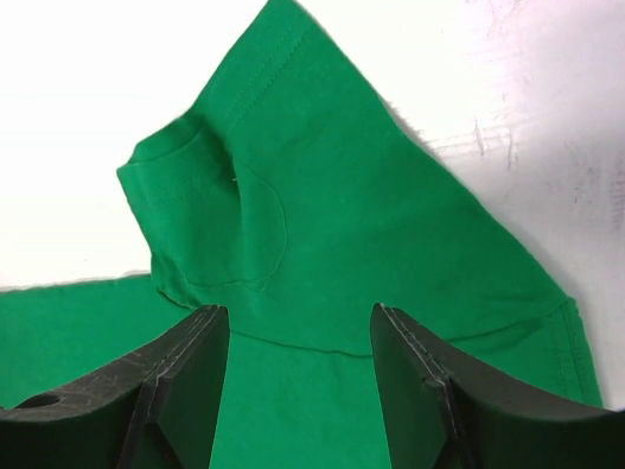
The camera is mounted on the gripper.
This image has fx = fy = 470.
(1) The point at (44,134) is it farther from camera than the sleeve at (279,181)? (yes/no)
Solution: yes
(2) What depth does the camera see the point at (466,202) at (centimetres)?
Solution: The point at (466,202) sits about 18.8 cm away.
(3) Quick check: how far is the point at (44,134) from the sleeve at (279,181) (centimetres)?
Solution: About 15.5 cm.
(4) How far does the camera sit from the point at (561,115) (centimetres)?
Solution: Looks like 16.9 cm.
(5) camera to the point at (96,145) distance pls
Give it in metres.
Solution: 0.256 m, roughly.
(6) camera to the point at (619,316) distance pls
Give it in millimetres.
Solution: Approximately 177 mm.
